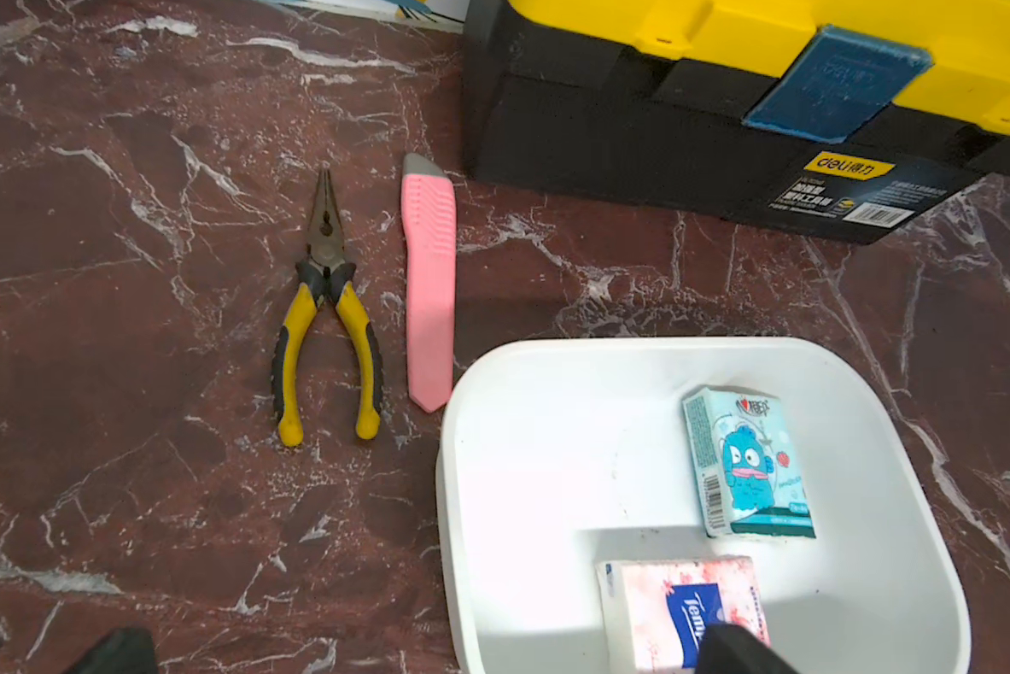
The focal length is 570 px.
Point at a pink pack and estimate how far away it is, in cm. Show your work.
Position in the image: (663, 613)
Edge pixels: (606, 630), (762, 611)
Size in the image = √((762 - 606)² + (630 - 611)²) = 157 px
Physical size ≈ 7.7 cm
Depth = focal length × physical size / size in the image = 570 × 7.7 / 157 = 28.0 cm
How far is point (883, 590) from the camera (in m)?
0.30
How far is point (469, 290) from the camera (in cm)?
35.6
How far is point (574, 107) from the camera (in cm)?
32.1
